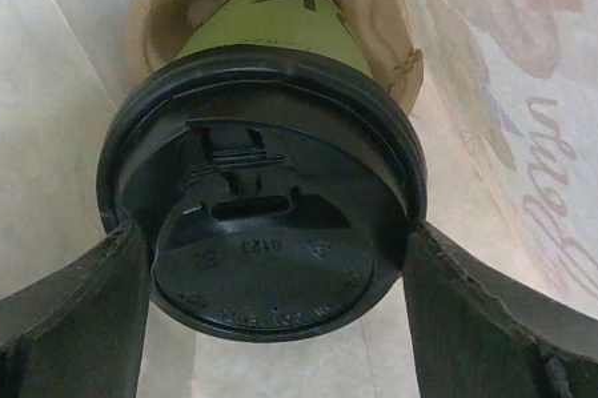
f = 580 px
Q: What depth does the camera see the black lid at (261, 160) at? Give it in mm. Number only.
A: 129
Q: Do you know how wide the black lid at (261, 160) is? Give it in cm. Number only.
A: 8.1
